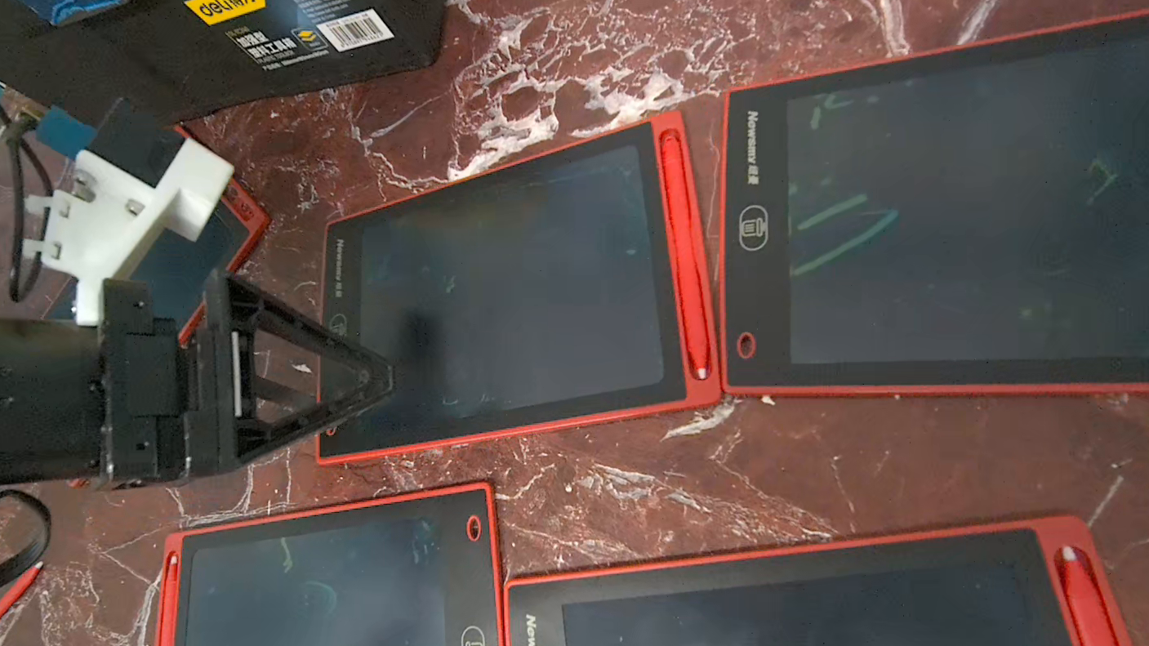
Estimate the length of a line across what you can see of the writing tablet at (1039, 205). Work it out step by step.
Physical size ≈ 14.2 cm
Edges: (1038, 34), (1041, 390)
Apparent size = √((1041 − 1038)² + (390 − 34)²) = 356 px
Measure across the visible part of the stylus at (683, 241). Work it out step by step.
Physical size ≈ 12.2 cm
Edges: (667, 131), (703, 379)
Apparent size = √((703 − 667)² + (379 − 131)²) = 251 px
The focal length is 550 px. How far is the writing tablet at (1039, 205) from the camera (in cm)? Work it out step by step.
Depth = focal length × physical size ÷ apparent size = 550 × 14.2 ÷ 356 = 21.9 cm
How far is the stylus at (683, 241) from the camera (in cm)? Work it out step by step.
Depth = focal length × physical size ÷ apparent size = 550 × 12.2 ÷ 251 = 26.7 cm
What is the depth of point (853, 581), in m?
0.212
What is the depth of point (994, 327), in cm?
21.3
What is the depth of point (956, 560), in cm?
20.2
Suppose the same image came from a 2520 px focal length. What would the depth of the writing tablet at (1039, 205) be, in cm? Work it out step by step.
Depth = focal length × physical size ÷ apparent size = 2520 × 14.2 ÷ 356 = 100.5 cm
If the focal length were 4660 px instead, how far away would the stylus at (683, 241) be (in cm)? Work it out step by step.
Depth = focal length × physical size ÷ apparent size = 4660 × 12.2 ÷ 251 = 226.5 cm
